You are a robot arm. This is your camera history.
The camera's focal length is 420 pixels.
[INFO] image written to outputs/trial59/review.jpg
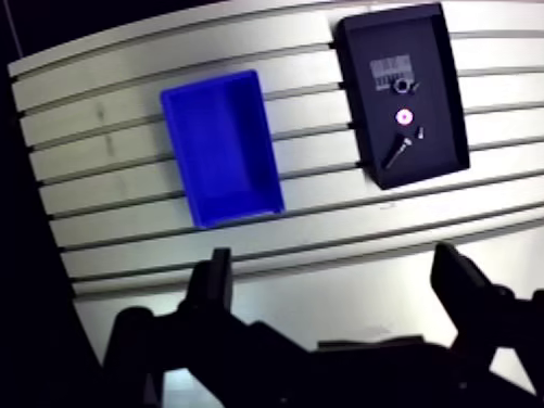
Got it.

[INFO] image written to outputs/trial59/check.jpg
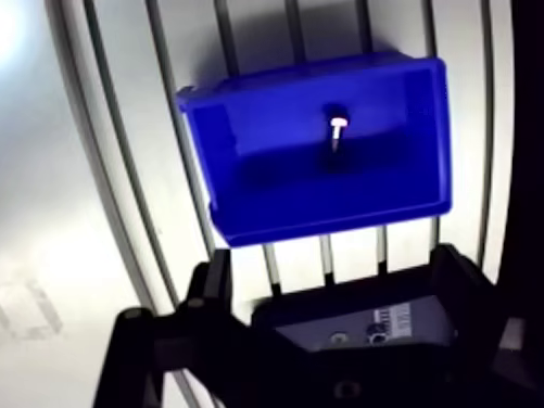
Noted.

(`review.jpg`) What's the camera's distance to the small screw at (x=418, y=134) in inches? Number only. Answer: 19.3
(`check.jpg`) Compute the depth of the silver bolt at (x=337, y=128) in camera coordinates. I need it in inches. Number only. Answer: 11.8
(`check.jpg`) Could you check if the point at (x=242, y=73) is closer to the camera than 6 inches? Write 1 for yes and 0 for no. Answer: 0
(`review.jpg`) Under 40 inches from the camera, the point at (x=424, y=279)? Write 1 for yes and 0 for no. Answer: 1
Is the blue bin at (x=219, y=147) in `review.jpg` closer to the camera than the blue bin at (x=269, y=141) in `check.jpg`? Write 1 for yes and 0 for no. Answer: 0
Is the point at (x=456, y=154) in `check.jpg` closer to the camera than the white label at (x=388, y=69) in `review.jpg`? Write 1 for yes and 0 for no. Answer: 1
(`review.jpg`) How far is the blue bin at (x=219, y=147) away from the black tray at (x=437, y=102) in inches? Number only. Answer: 10.9
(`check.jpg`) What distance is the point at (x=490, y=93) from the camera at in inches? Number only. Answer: 11.8
